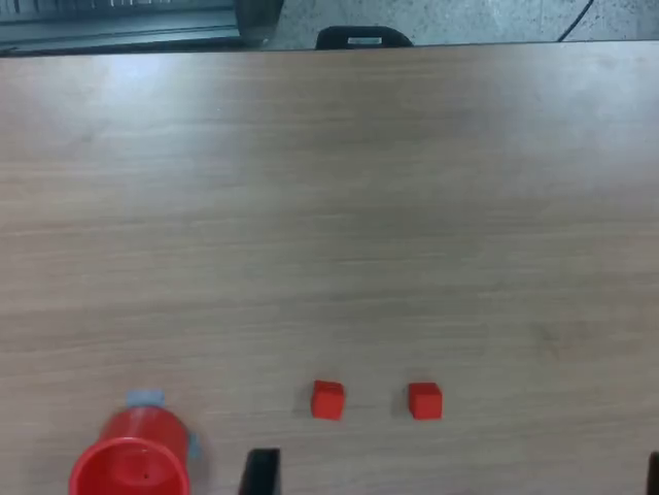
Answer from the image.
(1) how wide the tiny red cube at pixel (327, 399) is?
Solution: 3.0 cm
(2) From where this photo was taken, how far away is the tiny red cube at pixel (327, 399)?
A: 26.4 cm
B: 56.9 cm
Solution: B
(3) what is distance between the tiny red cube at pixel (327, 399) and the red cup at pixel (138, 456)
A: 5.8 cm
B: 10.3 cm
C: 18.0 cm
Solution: C
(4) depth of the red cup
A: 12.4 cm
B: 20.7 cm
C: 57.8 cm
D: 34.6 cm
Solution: C
